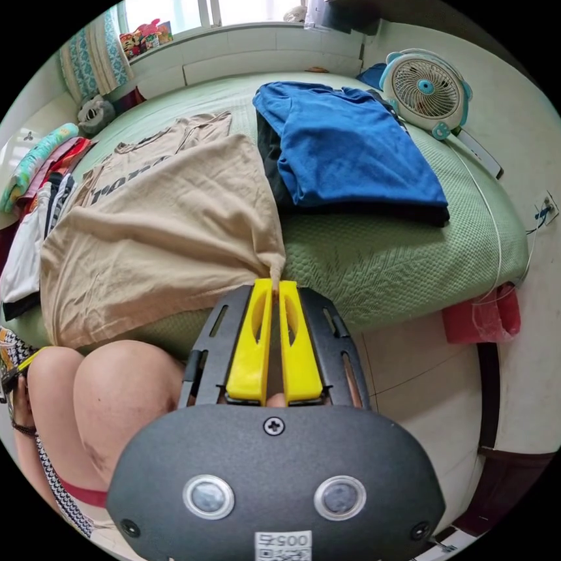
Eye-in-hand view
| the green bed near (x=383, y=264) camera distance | 19.7 cm |
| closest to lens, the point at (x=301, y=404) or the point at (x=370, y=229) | the point at (x=301, y=404) |
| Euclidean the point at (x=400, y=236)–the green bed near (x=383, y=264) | 5.0 cm |
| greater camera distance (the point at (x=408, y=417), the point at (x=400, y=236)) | the point at (x=408, y=417) |
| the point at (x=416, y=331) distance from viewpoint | 63.8 cm |
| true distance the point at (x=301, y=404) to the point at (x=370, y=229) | 20.4 cm |
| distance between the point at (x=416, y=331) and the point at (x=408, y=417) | 36.9 cm |
